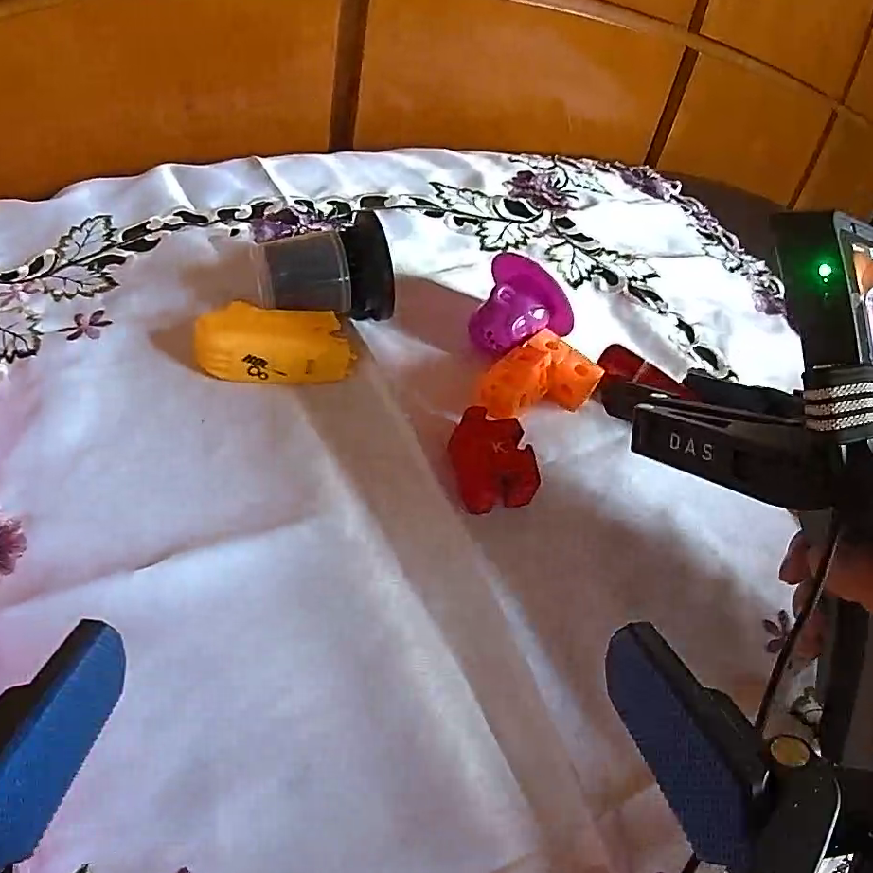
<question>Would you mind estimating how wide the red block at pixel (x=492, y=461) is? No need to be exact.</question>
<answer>about 37 mm</answer>
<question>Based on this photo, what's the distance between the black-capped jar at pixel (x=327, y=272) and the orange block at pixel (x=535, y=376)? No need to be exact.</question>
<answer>about 110 mm</answer>
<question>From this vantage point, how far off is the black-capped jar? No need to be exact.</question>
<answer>about 265 mm</answer>
